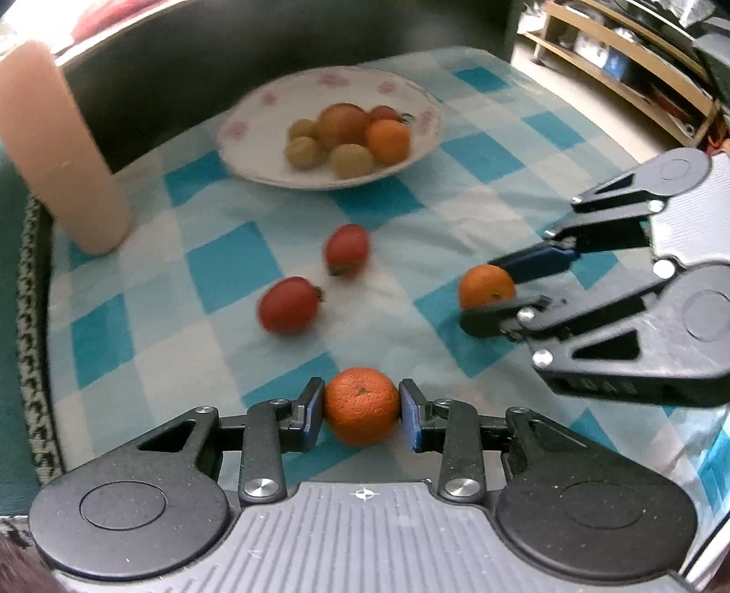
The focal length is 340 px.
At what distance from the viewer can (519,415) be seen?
0.094m

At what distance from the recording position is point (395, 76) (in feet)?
0.866

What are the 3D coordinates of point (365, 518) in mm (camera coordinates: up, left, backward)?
(-36, 0, -51)

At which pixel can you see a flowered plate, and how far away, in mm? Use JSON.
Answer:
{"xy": [424, 136], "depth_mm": 238}

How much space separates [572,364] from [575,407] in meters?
0.095

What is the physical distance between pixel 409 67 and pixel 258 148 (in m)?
0.218

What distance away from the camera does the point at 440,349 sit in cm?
18.5

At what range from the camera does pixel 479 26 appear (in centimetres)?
32.7

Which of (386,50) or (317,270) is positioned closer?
(317,270)

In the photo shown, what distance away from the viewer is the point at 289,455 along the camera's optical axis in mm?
158

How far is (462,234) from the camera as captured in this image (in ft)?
0.720

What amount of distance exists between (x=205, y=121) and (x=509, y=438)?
366 millimetres

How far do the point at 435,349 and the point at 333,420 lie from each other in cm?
7.5

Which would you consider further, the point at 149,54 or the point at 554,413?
the point at 149,54

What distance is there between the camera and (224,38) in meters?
0.218

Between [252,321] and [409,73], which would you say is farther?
[409,73]

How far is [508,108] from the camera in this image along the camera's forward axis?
0.963 ft

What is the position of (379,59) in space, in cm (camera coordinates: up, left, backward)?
(29.2, -1.8, -32.4)
